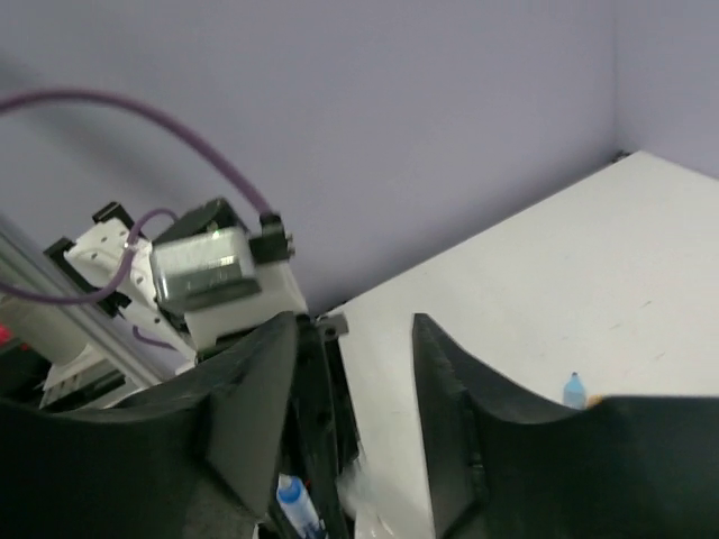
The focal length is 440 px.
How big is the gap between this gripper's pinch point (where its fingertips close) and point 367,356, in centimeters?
56.3

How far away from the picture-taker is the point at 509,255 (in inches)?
29.73

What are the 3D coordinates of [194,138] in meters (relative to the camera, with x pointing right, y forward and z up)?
(-0.245, 0.616, 0.179)

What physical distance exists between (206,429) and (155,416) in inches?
0.42

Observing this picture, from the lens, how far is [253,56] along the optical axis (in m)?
0.594

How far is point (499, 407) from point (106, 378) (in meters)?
1.025

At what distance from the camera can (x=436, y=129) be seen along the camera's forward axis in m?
0.743

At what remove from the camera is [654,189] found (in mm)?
749

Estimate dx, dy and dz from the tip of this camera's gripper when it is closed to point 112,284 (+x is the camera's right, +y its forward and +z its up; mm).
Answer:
(-230, 254, 2)

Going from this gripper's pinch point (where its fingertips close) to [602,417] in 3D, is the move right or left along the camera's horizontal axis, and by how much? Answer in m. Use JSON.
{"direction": "right", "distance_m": 0.024}

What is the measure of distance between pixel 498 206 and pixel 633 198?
0.759 feet

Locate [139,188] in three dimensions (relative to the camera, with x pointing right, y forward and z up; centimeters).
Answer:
(-33.0, 62.9, 11.2)

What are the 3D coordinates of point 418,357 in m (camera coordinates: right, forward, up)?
(0.014, 0.130, -0.027)

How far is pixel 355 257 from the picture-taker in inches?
32.22

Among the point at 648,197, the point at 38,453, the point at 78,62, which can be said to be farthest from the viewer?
the point at 648,197

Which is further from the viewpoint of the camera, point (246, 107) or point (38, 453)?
point (246, 107)

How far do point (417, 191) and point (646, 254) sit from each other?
0.375 m

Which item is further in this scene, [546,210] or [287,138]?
[546,210]

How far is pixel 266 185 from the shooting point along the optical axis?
2.277ft

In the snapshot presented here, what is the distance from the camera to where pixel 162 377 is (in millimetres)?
798

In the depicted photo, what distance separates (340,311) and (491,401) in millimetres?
733

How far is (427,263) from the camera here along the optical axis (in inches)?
32.15

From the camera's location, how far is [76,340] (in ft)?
3.218

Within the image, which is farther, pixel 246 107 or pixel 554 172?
pixel 554 172

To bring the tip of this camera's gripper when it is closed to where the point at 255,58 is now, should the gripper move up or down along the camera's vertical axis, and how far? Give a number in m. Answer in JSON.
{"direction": "up", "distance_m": 0.301}

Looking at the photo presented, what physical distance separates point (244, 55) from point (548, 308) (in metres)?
0.555

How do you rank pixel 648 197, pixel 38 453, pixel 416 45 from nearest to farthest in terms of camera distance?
1. pixel 38 453
2. pixel 416 45
3. pixel 648 197
